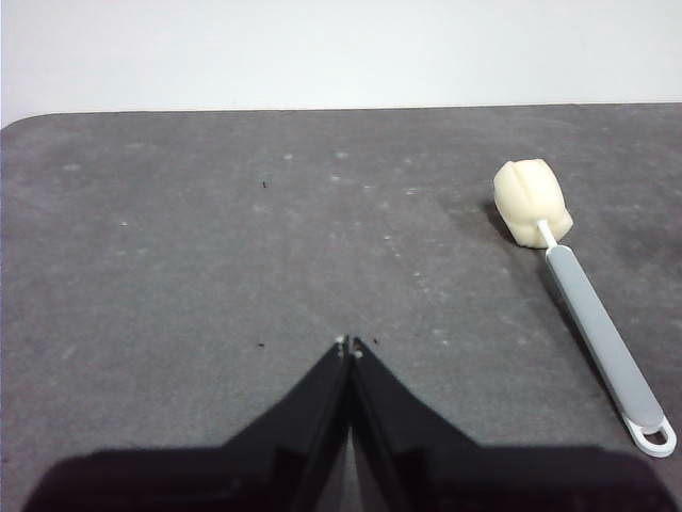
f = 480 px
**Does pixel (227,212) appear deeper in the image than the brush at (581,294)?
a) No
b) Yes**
b) Yes

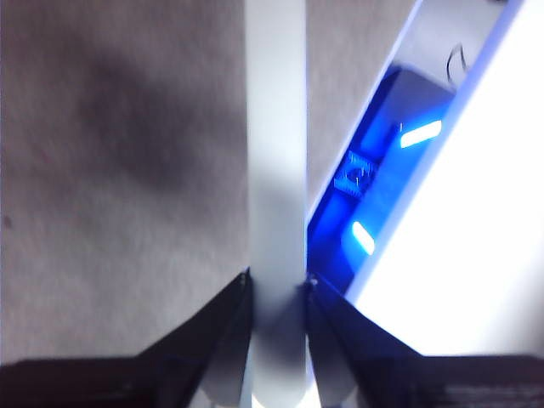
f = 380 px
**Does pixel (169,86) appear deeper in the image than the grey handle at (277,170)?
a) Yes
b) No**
a) Yes

